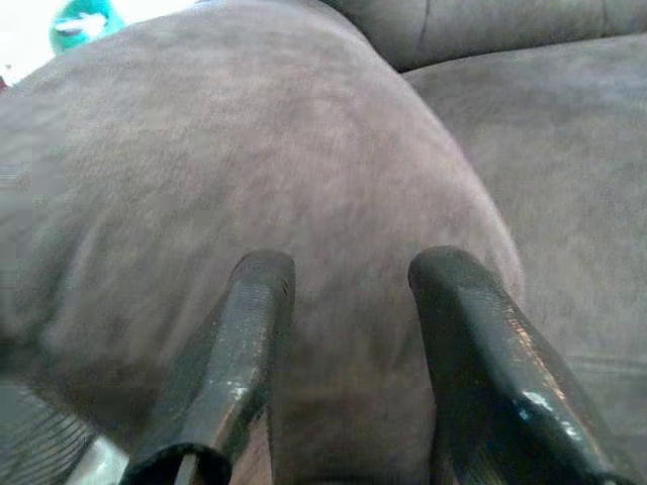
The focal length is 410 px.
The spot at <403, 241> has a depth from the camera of 5.8 inches.
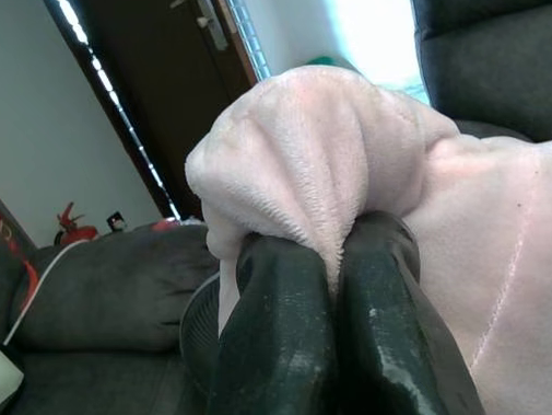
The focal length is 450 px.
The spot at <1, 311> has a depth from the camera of 41.1 inches.
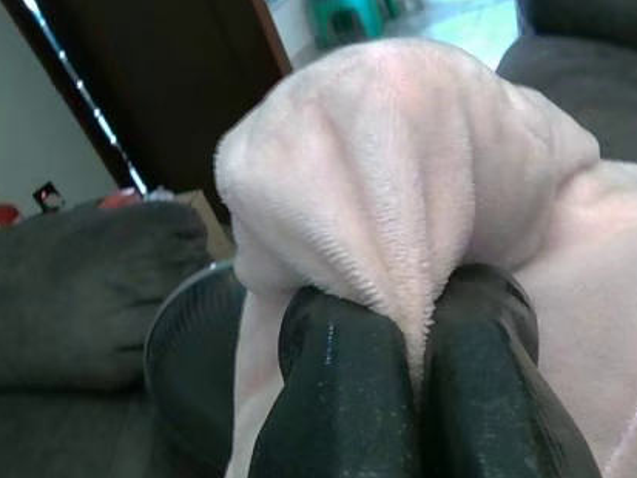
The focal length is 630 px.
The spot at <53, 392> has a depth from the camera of 32.6 inches.
